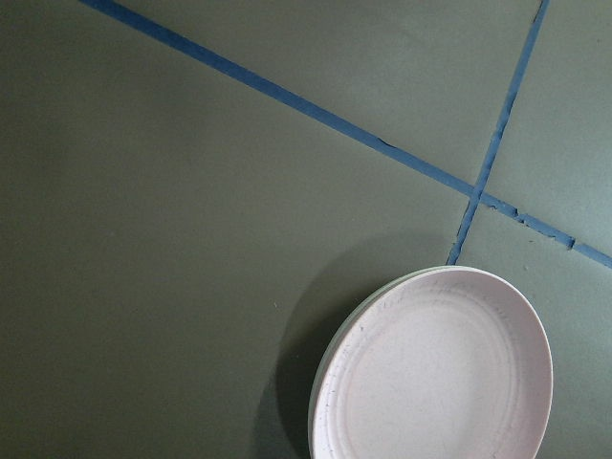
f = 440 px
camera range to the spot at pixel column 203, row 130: 31.1 centimeters
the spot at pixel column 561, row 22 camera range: 40.5 centimeters
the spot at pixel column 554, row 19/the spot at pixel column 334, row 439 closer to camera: the spot at pixel column 334, row 439
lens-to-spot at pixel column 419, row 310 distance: 36.8 centimeters
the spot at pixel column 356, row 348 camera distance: 34.9 centimeters
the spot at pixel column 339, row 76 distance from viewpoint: 34.1 centimeters
